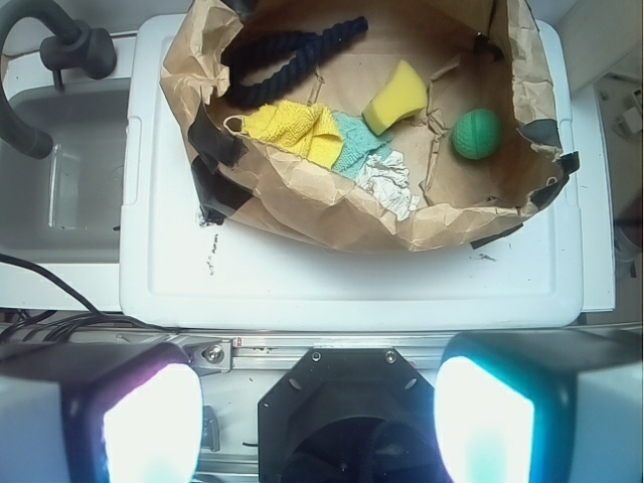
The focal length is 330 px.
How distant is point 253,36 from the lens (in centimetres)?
28.7

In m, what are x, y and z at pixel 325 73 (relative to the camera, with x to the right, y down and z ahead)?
(0.018, -0.154, 0.292)

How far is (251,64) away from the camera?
0.287 m

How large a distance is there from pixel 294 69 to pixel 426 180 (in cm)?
14.7

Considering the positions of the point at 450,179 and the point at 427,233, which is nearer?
the point at 427,233

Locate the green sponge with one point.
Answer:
[476, 134]

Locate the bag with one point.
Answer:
(301, 206)

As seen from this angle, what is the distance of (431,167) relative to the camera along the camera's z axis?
0.927 feet

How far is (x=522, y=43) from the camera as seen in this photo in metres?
0.193

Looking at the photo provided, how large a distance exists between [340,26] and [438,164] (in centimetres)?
14.9

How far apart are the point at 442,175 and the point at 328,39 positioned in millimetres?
155

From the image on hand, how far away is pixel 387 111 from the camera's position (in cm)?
26.7

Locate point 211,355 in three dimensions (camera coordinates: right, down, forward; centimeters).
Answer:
(-8.1, 9.5, 28.5)

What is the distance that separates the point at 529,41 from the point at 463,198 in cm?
12.4

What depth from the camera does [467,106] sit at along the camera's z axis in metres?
0.287

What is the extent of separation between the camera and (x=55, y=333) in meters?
0.296

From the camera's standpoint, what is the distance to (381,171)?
0.900 feet
